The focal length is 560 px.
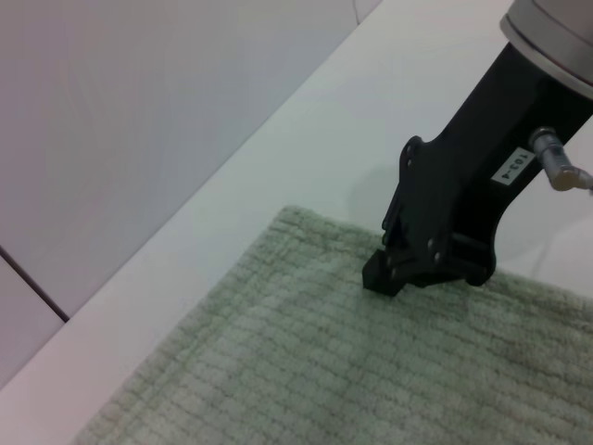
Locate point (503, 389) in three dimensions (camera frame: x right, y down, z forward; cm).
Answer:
(9.7, 7.5, 25.8)

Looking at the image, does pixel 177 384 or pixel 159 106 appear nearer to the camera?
pixel 177 384

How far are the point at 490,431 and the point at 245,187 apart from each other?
0.257 meters

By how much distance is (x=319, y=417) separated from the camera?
275 mm

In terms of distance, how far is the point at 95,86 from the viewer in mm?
367

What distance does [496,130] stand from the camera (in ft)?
0.705

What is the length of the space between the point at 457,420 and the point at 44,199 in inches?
10.77

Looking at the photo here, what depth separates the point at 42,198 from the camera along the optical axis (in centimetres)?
36.0

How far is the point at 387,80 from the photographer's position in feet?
1.587

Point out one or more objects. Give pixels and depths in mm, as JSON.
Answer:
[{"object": "towel", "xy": [323, 370], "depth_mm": 292}]

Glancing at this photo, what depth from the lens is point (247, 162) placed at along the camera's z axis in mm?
463

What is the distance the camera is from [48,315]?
0.386m

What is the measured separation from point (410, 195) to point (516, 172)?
0.055m

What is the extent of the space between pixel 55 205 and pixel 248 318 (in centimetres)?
14.9

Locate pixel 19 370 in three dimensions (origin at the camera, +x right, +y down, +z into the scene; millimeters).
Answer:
(-179, 97, 379)

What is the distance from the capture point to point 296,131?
47.4 cm

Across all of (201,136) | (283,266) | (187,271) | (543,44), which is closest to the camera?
(543,44)

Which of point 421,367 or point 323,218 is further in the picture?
point 323,218
